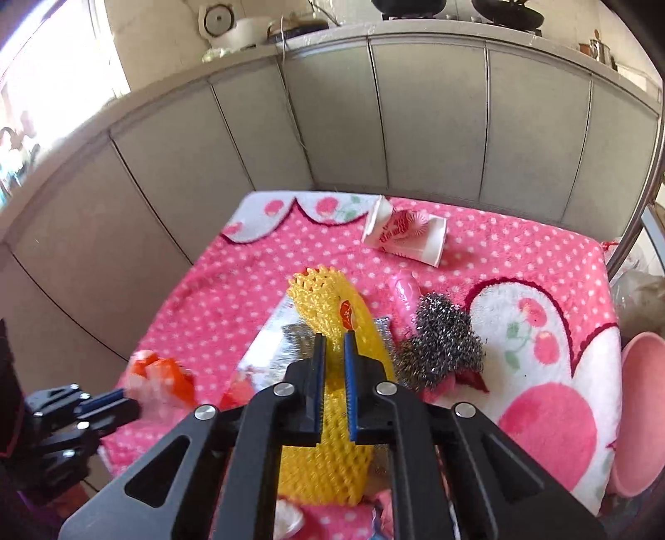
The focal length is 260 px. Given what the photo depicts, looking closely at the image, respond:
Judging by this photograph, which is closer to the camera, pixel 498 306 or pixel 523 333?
pixel 523 333

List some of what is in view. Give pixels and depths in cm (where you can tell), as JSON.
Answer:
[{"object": "pink plate", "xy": [640, 415]}, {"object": "yellow foam fruit net", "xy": [332, 315]}, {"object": "steel scourer", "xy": [444, 337], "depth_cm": 15.1}, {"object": "crushed paper cup", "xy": [405, 234], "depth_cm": 24.5}]

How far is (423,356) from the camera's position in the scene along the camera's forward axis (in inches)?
5.89

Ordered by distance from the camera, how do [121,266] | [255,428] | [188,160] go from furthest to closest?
[188,160]
[121,266]
[255,428]

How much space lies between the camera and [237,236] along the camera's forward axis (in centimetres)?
33.2

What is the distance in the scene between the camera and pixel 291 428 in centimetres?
6.8

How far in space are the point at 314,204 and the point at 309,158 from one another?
90.4 cm

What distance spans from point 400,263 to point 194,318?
23.7 centimetres

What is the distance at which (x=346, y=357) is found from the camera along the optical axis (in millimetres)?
102

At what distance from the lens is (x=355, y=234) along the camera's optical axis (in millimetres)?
290

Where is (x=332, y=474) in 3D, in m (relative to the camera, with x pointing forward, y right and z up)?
(0.116, -0.001, -0.117)

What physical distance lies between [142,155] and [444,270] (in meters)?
0.700

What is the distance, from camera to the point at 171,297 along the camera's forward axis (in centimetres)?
28.0

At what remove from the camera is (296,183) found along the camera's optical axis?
109.6 cm

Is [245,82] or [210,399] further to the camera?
[245,82]

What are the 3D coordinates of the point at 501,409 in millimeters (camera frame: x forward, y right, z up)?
(144, 128, -103)

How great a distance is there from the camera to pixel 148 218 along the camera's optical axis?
530 mm

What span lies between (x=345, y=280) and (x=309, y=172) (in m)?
1.121
